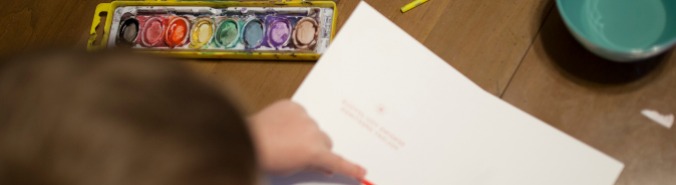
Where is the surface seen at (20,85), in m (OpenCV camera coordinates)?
(-0.20, 0.00, 0.26)

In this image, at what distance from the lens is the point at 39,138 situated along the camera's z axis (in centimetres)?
24

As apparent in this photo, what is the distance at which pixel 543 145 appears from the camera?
0.46m

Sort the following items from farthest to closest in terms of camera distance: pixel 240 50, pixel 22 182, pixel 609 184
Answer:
1. pixel 240 50
2. pixel 609 184
3. pixel 22 182

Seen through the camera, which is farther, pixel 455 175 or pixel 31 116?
pixel 455 175

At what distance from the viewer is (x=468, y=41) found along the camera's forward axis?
1.69 feet

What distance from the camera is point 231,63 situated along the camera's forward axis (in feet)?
1.78

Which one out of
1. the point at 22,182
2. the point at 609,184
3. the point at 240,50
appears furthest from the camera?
the point at 240,50

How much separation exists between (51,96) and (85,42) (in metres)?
0.38

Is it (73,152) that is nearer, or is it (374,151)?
(73,152)

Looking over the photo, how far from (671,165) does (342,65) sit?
1.23 ft

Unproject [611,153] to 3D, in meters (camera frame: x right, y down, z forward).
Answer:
(0.30, 0.07, 0.47)

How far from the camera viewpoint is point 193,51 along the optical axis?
0.54 metres

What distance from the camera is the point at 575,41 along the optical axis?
50 cm

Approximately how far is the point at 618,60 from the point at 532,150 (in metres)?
0.13

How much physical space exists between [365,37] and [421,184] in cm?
18

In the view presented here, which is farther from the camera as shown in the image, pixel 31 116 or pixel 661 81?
pixel 661 81

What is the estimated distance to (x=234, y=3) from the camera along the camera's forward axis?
21.9 inches

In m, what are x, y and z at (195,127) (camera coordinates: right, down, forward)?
(-0.09, 0.02, 0.26)

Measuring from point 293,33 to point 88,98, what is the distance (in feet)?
1.02

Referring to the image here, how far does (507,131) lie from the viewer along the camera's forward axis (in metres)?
0.47

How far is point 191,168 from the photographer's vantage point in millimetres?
255

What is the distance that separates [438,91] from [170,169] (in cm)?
33
